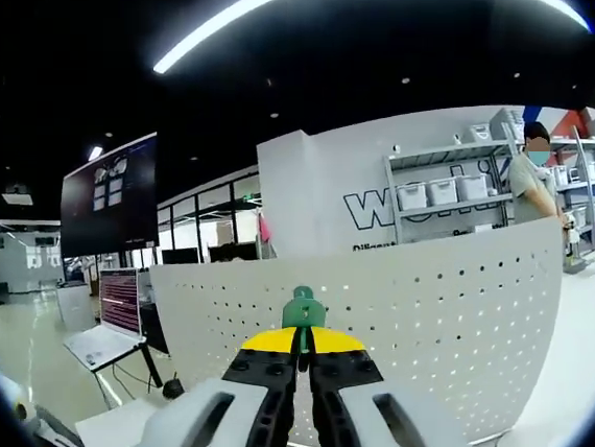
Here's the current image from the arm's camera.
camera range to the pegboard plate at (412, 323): 0.20 m
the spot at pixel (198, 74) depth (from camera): 1.79 m
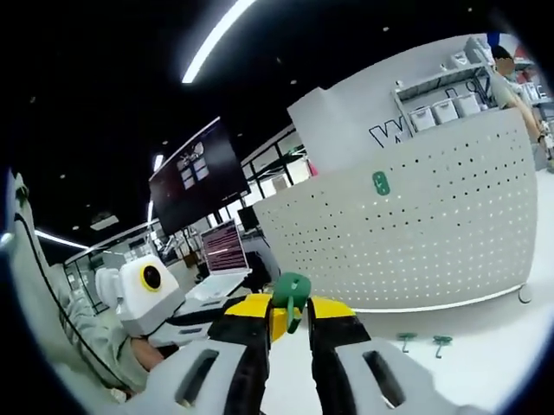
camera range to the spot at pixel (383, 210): 0.31 m
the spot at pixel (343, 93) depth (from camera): 2.34 m
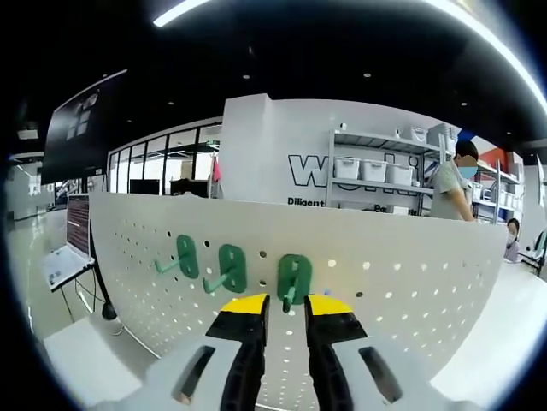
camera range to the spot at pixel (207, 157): 3.42 m
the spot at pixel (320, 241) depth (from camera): 0.12 m
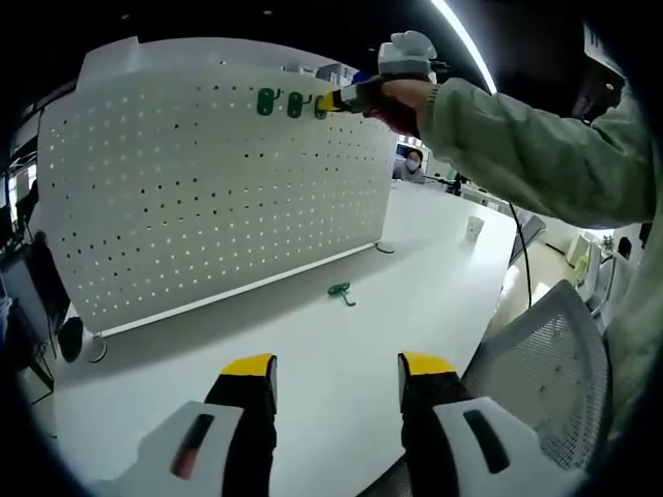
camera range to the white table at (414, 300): 0.39 m
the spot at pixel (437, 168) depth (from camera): 4.32 m
